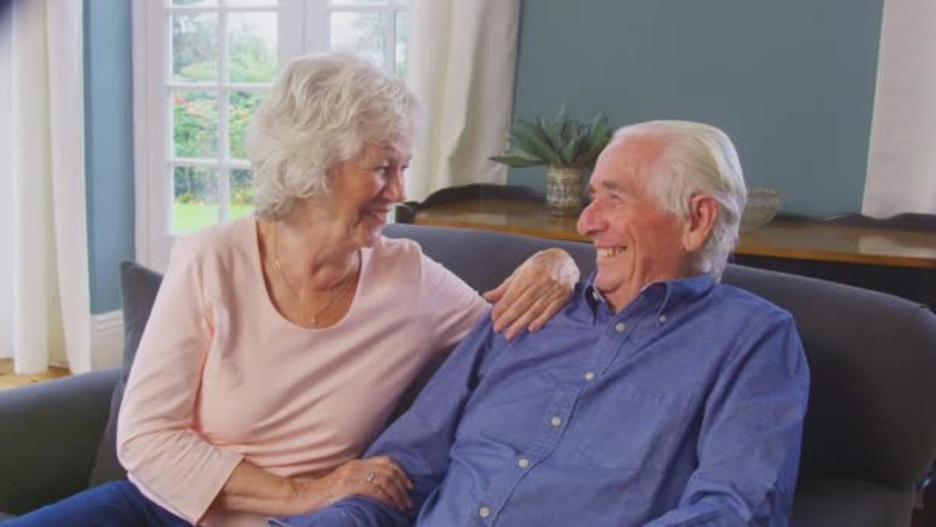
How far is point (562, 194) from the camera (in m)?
2.70
